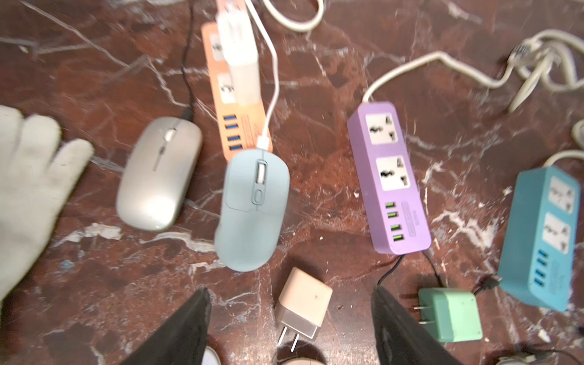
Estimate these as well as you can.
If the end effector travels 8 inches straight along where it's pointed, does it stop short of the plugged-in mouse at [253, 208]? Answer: No.
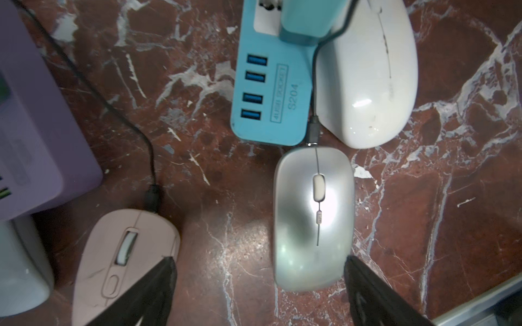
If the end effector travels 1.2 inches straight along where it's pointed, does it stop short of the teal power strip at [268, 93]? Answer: Yes.
